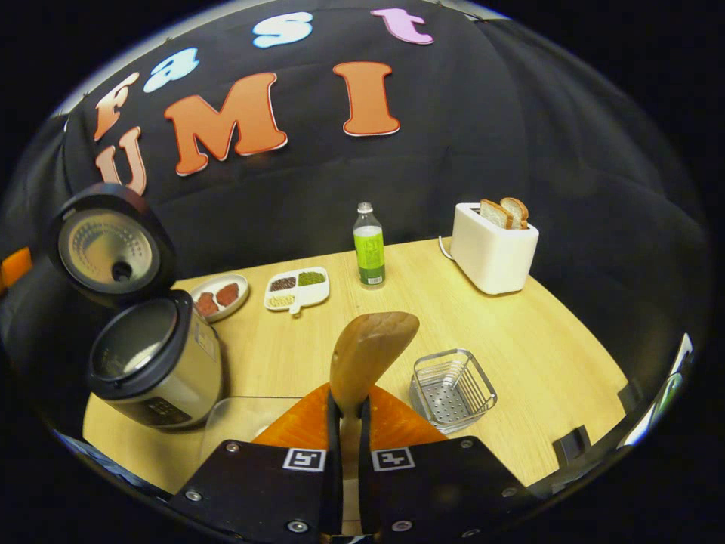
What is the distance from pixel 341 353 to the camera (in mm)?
97

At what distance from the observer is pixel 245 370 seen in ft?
1.220

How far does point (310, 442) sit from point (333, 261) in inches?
25.40

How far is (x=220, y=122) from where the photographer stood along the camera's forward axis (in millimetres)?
456

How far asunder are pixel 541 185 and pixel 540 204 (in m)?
0.082

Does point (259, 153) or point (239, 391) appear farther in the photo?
point (259, 153)

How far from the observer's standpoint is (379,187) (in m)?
0.660

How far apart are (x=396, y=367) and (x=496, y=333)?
0.669 feet

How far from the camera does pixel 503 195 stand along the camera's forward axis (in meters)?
0.708

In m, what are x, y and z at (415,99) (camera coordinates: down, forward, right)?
(-0.554, 0.506, 0.162)

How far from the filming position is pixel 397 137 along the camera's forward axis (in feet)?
1.891

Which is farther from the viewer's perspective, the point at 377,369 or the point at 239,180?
the point at 239,180

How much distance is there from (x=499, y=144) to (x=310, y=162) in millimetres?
612

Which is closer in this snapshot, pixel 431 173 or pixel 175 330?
pixel 175 330

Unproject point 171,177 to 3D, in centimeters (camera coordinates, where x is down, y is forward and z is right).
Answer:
(-33.0, 50.5, -56.7)

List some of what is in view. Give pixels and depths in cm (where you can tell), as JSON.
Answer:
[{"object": "green-label bottle", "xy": [370, 247], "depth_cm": 49.9}, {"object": "wire-and-steel chopstick holder", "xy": [451, 389]}, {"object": "wooden table", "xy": [539, 354], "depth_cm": 32.5}, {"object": "white toaster", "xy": [494, 247], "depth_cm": 42.7}, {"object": "small plate", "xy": [222, 296], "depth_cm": 56.6}, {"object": "clear container", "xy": [242, 422]}]

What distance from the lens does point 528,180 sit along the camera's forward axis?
675 mm

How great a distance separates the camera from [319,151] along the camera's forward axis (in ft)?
1.886
